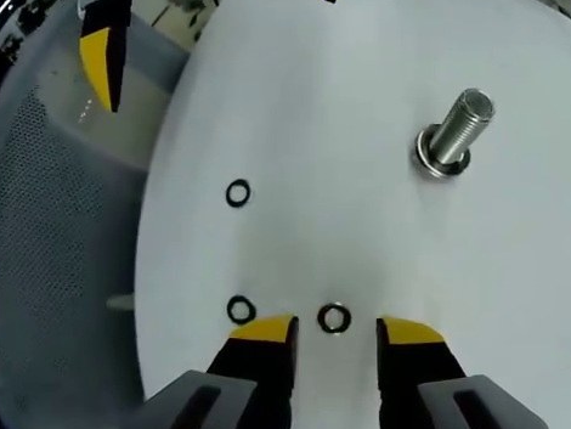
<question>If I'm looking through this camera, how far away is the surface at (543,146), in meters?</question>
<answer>about 0.125 meters</answer>
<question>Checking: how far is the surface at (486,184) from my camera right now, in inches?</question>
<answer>about 5.2 inches</answer>
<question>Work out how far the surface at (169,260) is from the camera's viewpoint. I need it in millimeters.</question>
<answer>about 170 millimeters</answer>
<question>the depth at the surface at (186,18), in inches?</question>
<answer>about 36.6 inches</answer>
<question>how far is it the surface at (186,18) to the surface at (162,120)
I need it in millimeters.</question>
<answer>about 1181 millimeters</answer>
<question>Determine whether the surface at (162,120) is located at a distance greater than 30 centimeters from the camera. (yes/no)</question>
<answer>no</answer>
